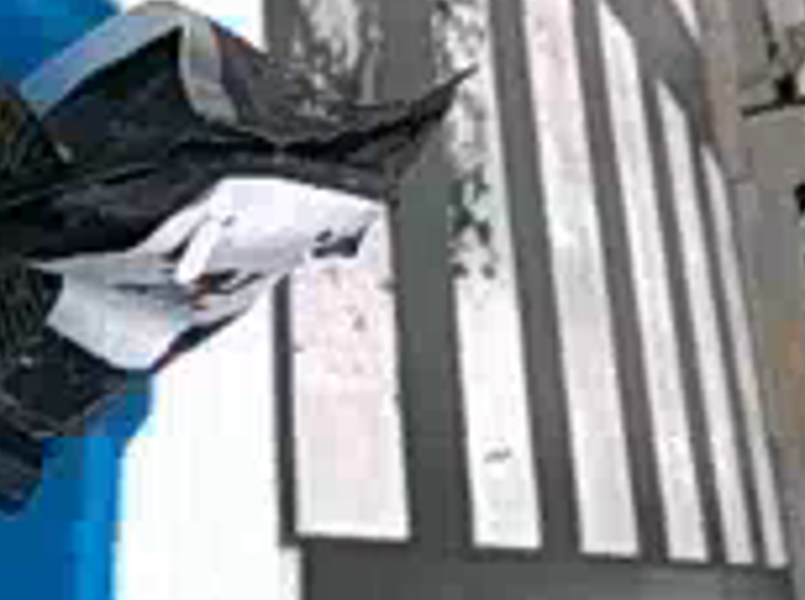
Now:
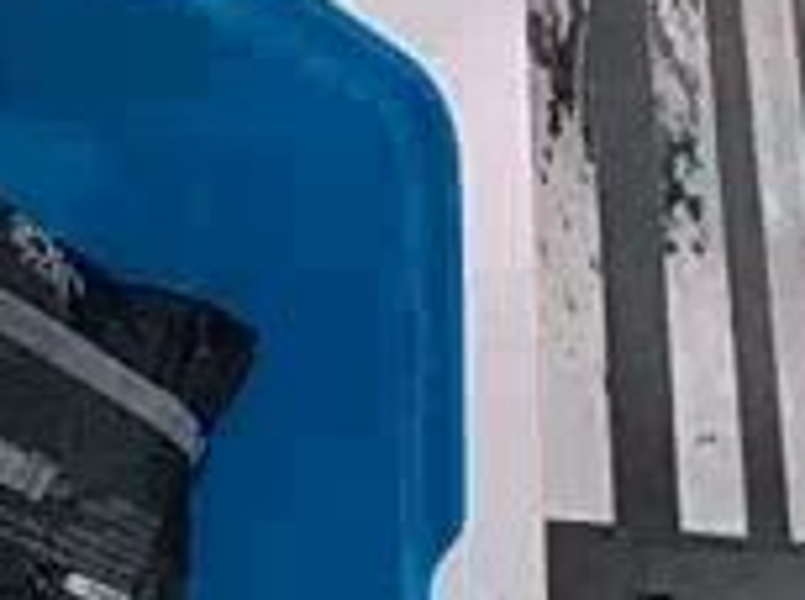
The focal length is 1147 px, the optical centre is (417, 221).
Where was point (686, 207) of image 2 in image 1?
[475, 232]
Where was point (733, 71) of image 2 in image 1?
[520, 103]
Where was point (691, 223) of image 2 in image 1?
[480, 247]
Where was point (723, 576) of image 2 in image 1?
[517, 588]
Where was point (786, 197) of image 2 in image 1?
[572, 224]
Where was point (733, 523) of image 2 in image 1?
[526, 536]
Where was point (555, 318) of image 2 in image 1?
[339, 334]
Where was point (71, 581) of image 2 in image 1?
out of view
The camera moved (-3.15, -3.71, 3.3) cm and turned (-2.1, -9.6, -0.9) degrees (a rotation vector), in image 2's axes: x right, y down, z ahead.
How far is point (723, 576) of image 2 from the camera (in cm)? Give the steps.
Same point in image 1: (517, 588)
Lens distortion: small
With the camera's turn undone = (517, 588) rotated by (2.1, 9.6, 0.9) degrees = (708, 555)
Disparity in y = 555 - 576 = -21 px
Pixels from centre = 555 - 221 = 334 px
Depth = (focal length · move down - pixels from centre · move ahead) / disparity = (1147 · (-3.71) - 334 · 3.3) / (-21) = (-4255.37 - 1102.2) / (-21) = -5357.57 / (-21) = 255.1 cm
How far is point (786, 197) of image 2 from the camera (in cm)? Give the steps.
Same point in image 1: (572, 224)
Lens distortion: small
With the camera's turn undone = (572, 224) rotated by (2.1, 9.6, 0.9) degrees = (775, 185)
Disparity in y = 185 - 197 = -12 px
Pixels from centre = 185 - 221 = -36 px
Depth = (focal length · move down - pixels from centre · move ahead) / disparity = (1147 · (-3.71) - (-36) · 3.3) / (-12) = (-4255.37 - (-118.8)) / (-12) = -4136.57 / (-12) = 344.7 cm
